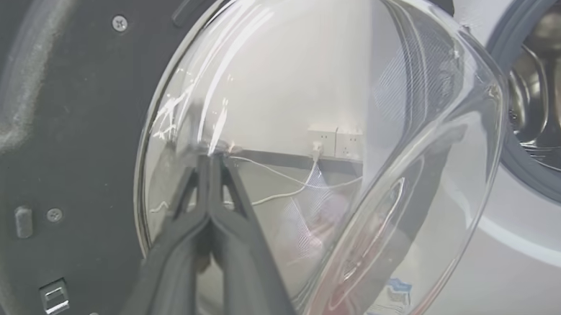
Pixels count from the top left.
### How far does the spot at (459, 309) lie from the point of view of this shot?
Around 604 mm.

### Where along the depth axis is the spot at (509, 29), counting from the camera?
Around 434 mm.

### Are the camera and the spot at (551, 131) more than 400 mm apart? Write 1 for yes and 0 for no.
1

### Estimate the distance from the camera to the spot at (542, 65).
Around 448 mm.

### nearer the camera? the spot at (524, 303) or the spot at (551, 54)
The spot at (551, 54).

### Please estimate how far the spot at (509, 29) lies from the spot at (551, 131).
Around 148 mm.

### Depth estimate for the spot at (481, 282), please.
Around 569 mm.

